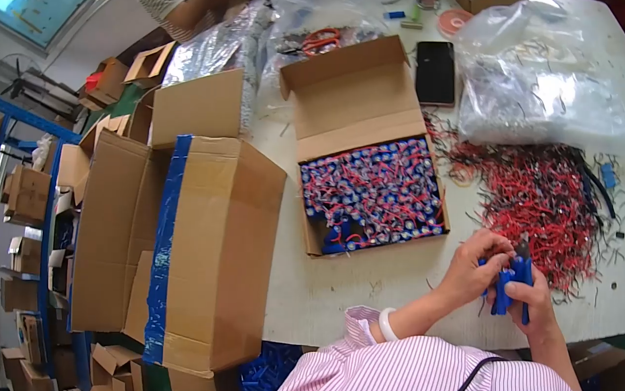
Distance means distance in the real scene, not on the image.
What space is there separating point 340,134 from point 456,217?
23.3 cm

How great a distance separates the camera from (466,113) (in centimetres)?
43.9

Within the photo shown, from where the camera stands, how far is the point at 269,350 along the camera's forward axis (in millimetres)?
767

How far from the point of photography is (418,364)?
0.885 feet

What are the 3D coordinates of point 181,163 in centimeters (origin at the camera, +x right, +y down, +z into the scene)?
(-20.2, -5.3, 43.5)

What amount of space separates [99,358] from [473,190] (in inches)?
96.09

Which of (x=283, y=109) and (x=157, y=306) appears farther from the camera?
(x=283, y=109)

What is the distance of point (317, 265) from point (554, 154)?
458 millimetres

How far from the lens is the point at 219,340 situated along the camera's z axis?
38.0 cm

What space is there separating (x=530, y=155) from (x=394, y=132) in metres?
0.240

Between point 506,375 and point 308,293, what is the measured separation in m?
0.346

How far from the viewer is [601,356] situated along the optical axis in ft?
1.482

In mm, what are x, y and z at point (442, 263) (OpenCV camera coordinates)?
(202, 104, 433)

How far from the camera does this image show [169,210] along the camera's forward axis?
16.58 inches

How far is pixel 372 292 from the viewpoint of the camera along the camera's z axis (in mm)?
459

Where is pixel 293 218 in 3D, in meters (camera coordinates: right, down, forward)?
(-0.035, 0.041, 0.548)

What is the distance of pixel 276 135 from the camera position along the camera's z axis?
61.4 centimetres

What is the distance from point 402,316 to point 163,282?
1.130ft

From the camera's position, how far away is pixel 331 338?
0.466 meters
